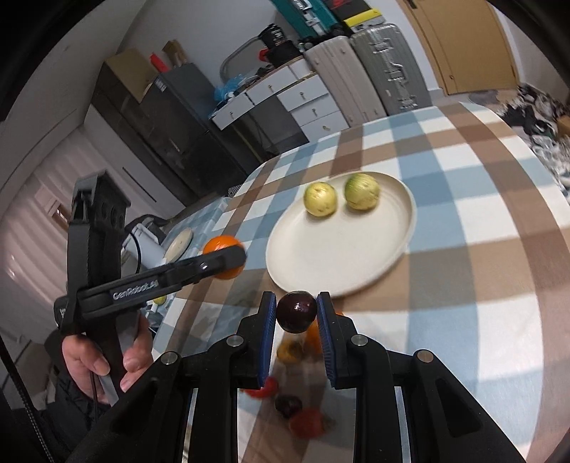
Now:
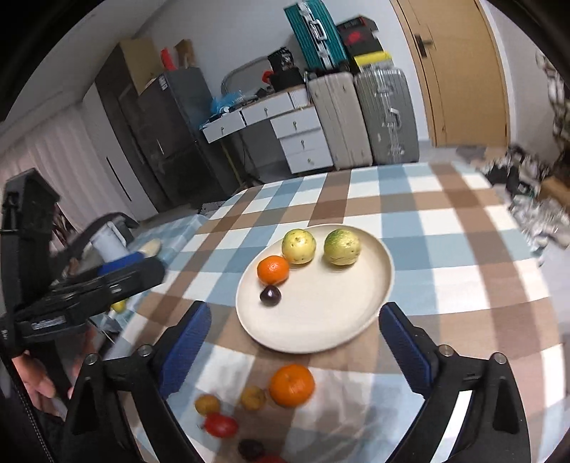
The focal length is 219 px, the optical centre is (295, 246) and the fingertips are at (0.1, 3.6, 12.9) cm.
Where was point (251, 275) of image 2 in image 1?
[278, 234]
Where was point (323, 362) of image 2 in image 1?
[356, 304]
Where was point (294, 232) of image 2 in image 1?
[313, 185]
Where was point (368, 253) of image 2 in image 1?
[387, 193]
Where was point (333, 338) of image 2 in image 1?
[361, 278]
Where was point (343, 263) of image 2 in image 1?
[365, 206]
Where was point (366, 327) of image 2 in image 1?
[392, 262]
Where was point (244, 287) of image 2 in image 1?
[272, 247]
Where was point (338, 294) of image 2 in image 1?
[363, 236]
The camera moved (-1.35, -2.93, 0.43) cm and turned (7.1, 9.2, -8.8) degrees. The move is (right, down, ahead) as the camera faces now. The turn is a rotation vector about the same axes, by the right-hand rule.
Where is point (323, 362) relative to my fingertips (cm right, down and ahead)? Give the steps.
In image 1: (356, 304)
Lens distortion: too large to triangulate
Depth by eye: about 20.8 cm
Right of the camera: about 3.0 cm
Down from the camera: about 12.3 cm
Offset = (right, down, depth) - fingertips = (3.0, 12.3, 20.8) - (0.1, 3.6, 12.9) = (2.9, 8.7, 7.9) cm
Is that point where the fingertips would close? no
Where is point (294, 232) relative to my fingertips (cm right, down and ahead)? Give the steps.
In image 1: (313, 185)
Lens distortion: too large to triangulate
Depth by eye: about 31.4 cm
Right of the camera = (x - centre x) * depth / focal length = (294 - 295) * 31.4 / 219 = -0.1 cm
Down from the camera = (y - centre y) * depth / focal length = (232 - 246) * 31.4 / 219 = -2.0 cm
Offset = (right, down, depth) - fingertips = (-0.1, -2.0, 31.4) - (0.1, 3.6, 12.9) = (-0.2, -5.6, 18.5) cm
Is that point where the fingertips would close? no
